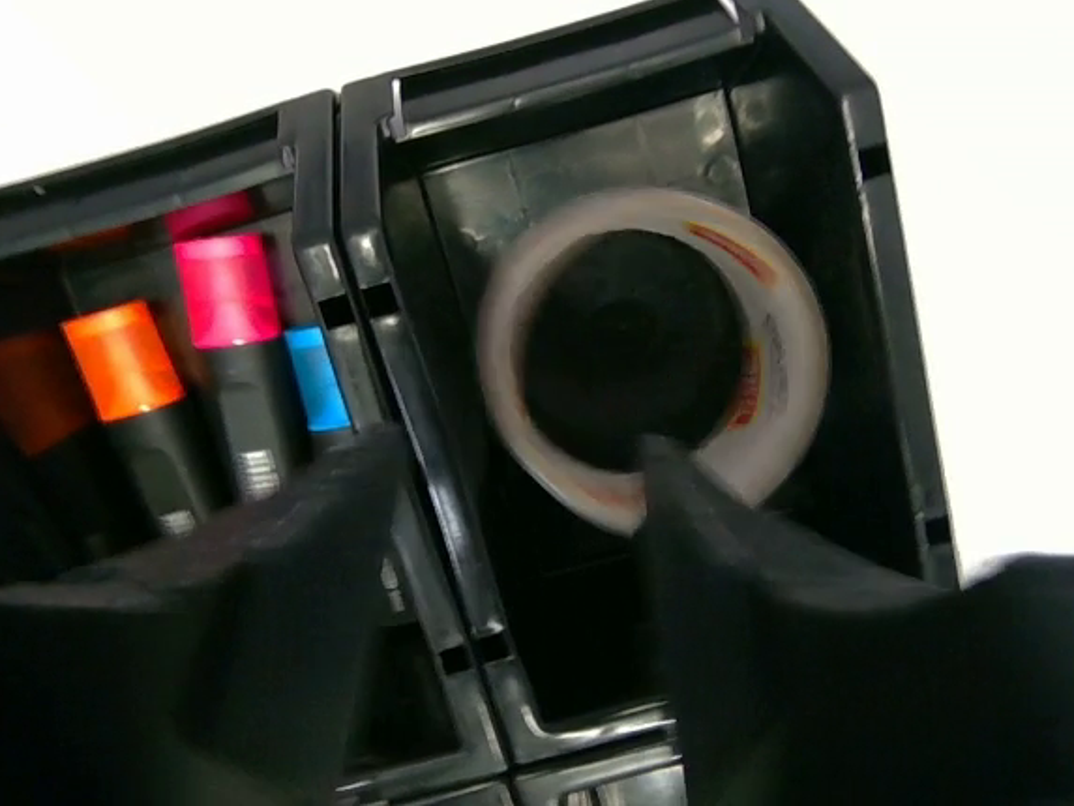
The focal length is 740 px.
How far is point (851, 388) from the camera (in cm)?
19.2
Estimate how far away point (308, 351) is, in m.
0.226
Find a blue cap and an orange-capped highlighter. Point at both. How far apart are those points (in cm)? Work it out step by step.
Blue cap: at (319, 392), depth ≈ 22.8 cm
Orange-capped highlighter: at (137, 392), depth ≈ 22.5 cm
Offset in the image plane ≈ 5.5 cm
Depth offset = 22.8 - 22.5 = 0.3 cm
Distance = sqrt(offset in the image plane^2 + depth offset^2) = sqrt(5.5^2 + 0.3^2) = 5.5 cm
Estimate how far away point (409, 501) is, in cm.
17.1
